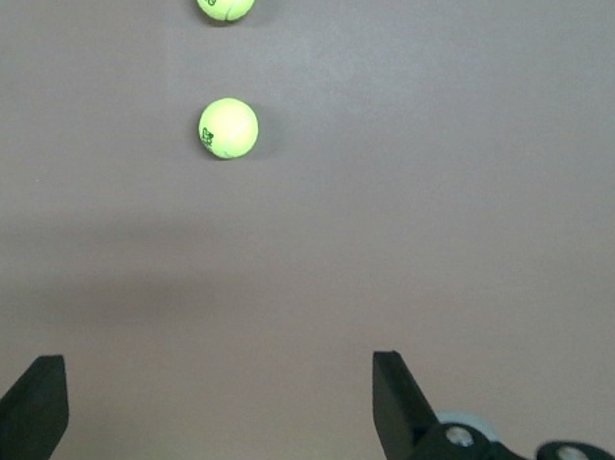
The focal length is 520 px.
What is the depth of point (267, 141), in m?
0.630
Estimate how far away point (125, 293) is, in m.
0.639
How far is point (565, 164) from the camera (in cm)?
64.3
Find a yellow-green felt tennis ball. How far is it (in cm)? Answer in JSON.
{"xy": [228, 121], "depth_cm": 56.8}
